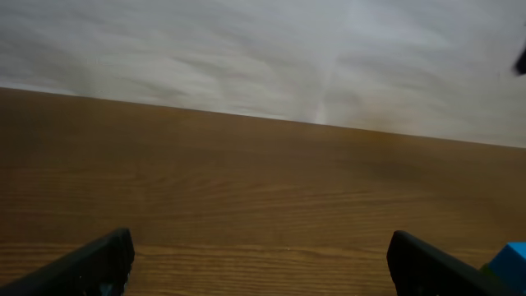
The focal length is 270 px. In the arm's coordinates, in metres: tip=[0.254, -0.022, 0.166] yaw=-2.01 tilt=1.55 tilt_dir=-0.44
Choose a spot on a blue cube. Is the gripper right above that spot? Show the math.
Blue cube: at (512, 265)
Spot straight below the gripper: below the image
Error right in the image: about 0.221 m
Error up in the image: about 0.093 m
Image right, in the arm's axes = (cos(yaw), sin(yaw)) = (cos(-2.01), sin(-2.01)) = (-0.425, -0.905)
Image up, in the arm's axes = (-sin(yaw), cos(yaw)) = (0.905, -0.425)
Move = error right * image right + error up * image up = 0.221 * (-0.425, -0.905) + 0.093 * (0.905, -0.425) = (-0.010, -0.240) m
New position = tip + move = (0.254, -0.022) + (-0.010, -0.240) = (0.244, -0.262) m
Length of the move = sqrt((-0.010)^2 + (-0.240)^2) = 0.240 m
Lined up (within 0.02 m)? 0.240 >= 0.02, so no
